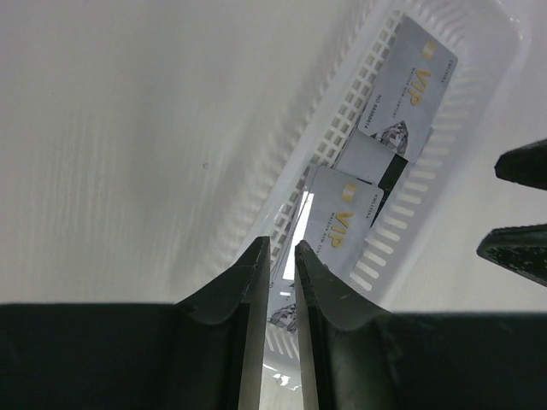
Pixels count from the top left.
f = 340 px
teleop check: sideways distance from claw to the grey credit card at (414, 76)? Give it in millimetres.
Answer: Right: 94 millimeters.
my fingertips and the long white slotted tray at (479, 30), less than 130 millimeters apart? True or false?
Answer: False.
Robot self-check: advance 60 millimeters in gripper direction; still short of the grey credit card at (414, 76)? True or false?
Answer: True.
